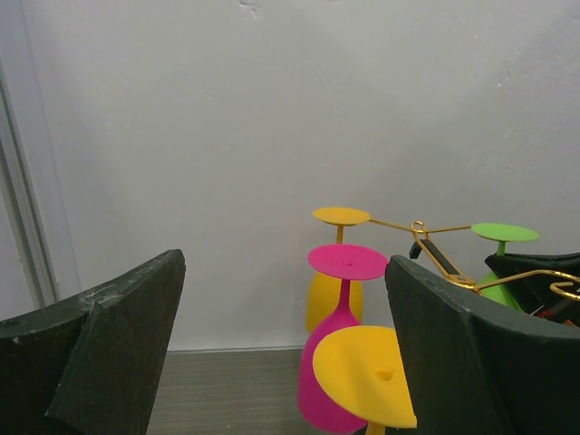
What's the depth to the surface at (x=528, y=218)?
a) 243.2 cm
b) 62.3 cm
c) 31.5 cm
d) 123.1 cm
Answer: b) 62.3 cm
What's the depth to the surface at (x=18, y=180)?
a) 34.0 cm
b) 53.1 cm
c) 21.8 cm
d) 13.9 cm
Answer: b) 53.1 cm
What's the depth to the surface at (x=522, y=371)?
a) 13.5 cm
b) 6.4 cm
Answer: b) 6.4 cm
What's the depth to the surface at (x=22, y=166)?
a) 53.1 cm
b) 16.1 cm
c) 96.5 cm
d) 29.2 cm
Answer: a) 53.1 cm
What's the depth to the surface at (x=133, y=217)?
a) 29.6 cm
b) 58.1 cm
Answer: b) 58.1 cm
What's the depth to the surface at (x=526, y=129)?
a) 12.2 cm
b) 123.6 cm
c) 57.2 cm
d) 26.4 cm
Answer: c) 57.2 cm
For this image, determine the depth of the surface at (x=113, y=348).
a) 9.0 cm
b) 15.4 cm
Answer: a) 9.0 cm
